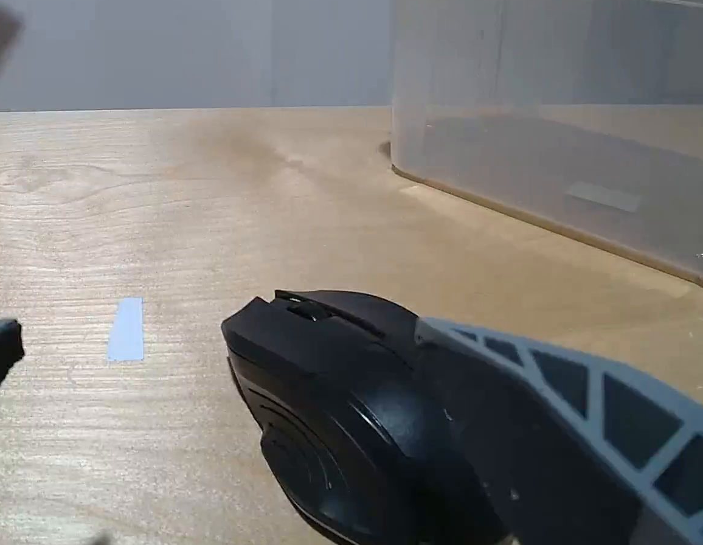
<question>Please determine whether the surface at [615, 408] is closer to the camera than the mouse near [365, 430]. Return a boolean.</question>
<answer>true</answer>
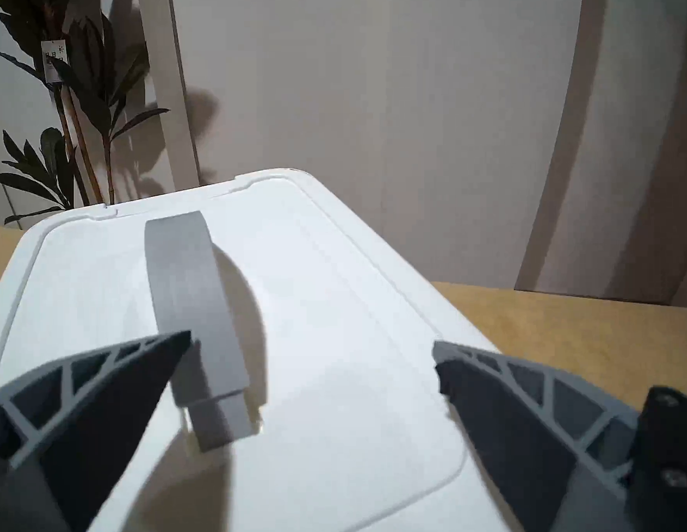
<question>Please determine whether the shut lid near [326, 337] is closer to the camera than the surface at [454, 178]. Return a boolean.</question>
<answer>true</answer>
